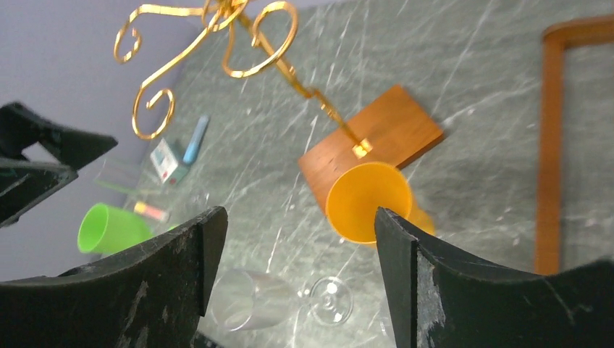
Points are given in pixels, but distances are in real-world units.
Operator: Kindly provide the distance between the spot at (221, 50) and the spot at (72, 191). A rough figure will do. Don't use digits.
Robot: forty-nine centimetres
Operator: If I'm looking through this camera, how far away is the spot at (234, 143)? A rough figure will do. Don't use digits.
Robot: sixty-seven centimetres
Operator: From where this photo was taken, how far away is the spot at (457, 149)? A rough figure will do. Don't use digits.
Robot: forty-four centimetres
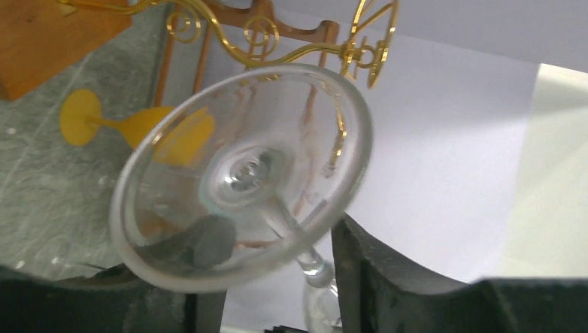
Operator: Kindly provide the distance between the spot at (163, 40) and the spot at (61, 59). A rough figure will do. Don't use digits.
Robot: twenty-seven centimetres
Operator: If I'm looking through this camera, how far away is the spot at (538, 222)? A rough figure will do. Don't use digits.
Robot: ninety-three centimetres
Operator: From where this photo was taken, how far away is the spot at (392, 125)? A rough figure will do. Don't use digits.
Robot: eighty-seven centimetres
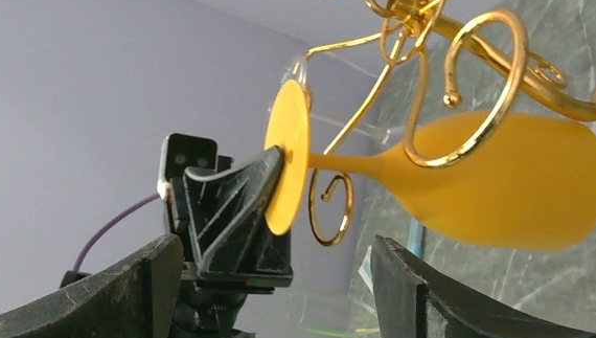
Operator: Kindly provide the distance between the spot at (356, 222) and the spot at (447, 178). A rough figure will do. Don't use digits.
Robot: sixty-nine centimetres
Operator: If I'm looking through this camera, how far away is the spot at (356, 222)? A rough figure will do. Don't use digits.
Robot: ninety-one centimetres
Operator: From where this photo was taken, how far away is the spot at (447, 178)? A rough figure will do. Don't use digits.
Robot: twenty-three centimetres
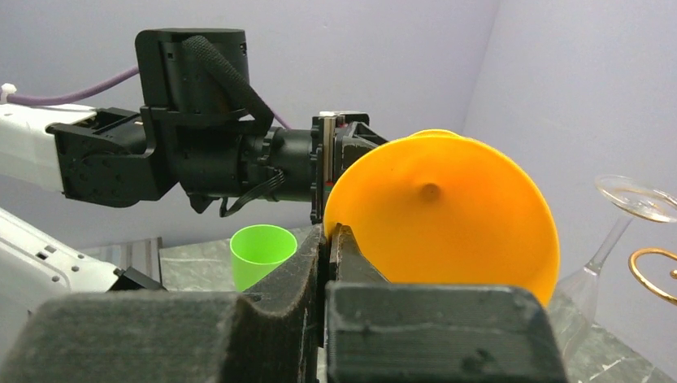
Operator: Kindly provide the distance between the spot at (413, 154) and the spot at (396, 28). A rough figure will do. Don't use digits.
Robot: sixty-five centimetres
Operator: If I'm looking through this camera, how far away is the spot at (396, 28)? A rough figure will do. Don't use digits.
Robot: seventy centimetres
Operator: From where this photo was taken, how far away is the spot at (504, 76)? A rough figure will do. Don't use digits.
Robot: seventy-nine centimetres
